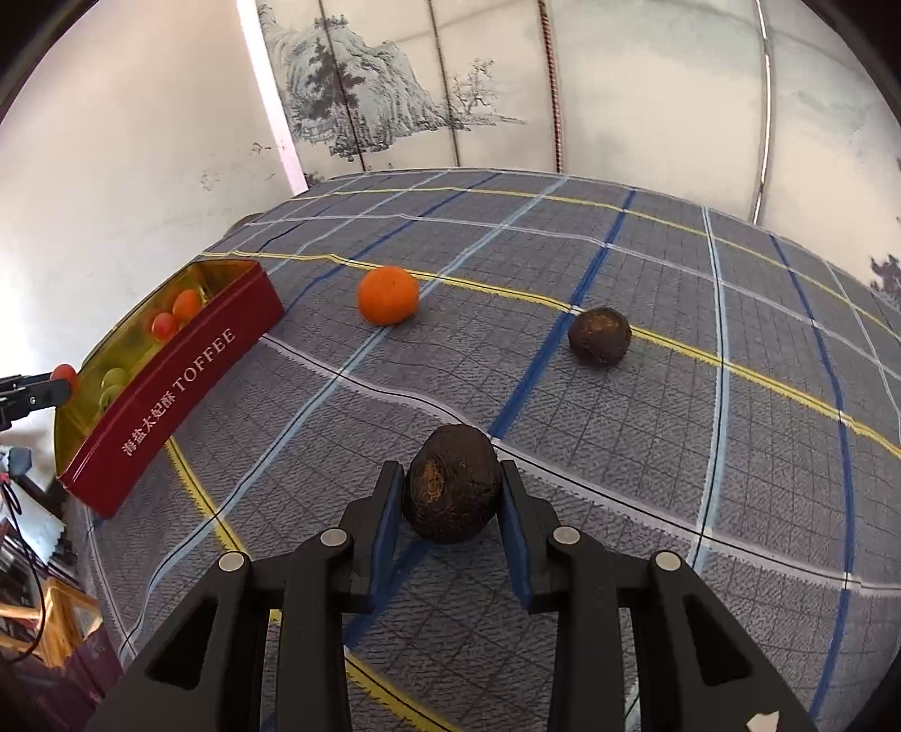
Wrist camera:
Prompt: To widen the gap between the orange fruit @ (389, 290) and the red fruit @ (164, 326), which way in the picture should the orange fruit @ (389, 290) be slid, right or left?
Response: Right.

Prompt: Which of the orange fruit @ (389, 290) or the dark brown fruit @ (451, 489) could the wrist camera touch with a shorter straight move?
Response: The dark brown fruit.

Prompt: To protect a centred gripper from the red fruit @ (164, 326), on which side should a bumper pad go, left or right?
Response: Left.

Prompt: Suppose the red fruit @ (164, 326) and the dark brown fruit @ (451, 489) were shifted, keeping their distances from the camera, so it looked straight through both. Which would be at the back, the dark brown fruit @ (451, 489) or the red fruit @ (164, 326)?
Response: The red fruit.

